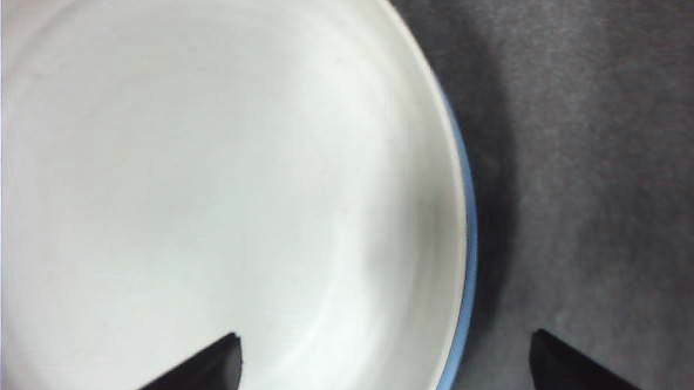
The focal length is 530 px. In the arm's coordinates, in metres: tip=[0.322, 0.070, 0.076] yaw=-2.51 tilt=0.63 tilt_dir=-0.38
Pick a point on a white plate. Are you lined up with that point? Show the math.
White plate: at (212, 202)
Going straight down, the gripper lands at: (428, 339)
Error right in the picture ≈ -0.084 m
Error up in the picture ≈ 0.046 m
Picture right, in the arm's axes = (cos(yaw), sin(yaw)) = (cos(-2.51), sin(-2.51)) = (-0.807, -0.590)
Picture up, in the arm's axes = (-sin(yaw), cos(yaw)) = (0.590, -0.807)
Move = error right · picture right + error up · picture up = -0.084 · (-0.807, -0.590) + 0.046 · (0.590, -0.807) = (0.095, 0.012) m
New position = tip + move = (0.322, 0.070) + (0.095, 0.012) = (0.417, 0.082) m
Distance to move = √(0.095² + 0.012²) = 0.096 m
Lined up (within 0.02 m)? 0.096 ≥ 0.02, so no
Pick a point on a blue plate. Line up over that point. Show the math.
Blue plate: at (468, 247)
Going straight down, the gripper lands at: (428, 339)
Error right in the picture ≈ 0.012 m
Error up in the picture ≈ 0.026 m
Picture right, in the arm's axes = (cos(yaw), sin(yaw)) = (cos(-2.51), sin(-2.51)) = (-0.807, -0.590)
Picture up, in the arm's axes = (-sin(yaw), cos(yaw)) = (0.590, -0.807)
Move = error right · picture right + error up · picture up = 0.012 · (-0.807, -0.590) + 0.026 · (0.590, -0.807) = (0.006, -0.028) m
New position = tip + move = (0.322, 0.070) + (0.006, -0.028) = (0.328, 0.042) m
Distance to move = √(0.006² + (-0.028)²) = 0.029 m
Already lined up (within 0.02 m)? 0.029 ≥ 0.02, so no
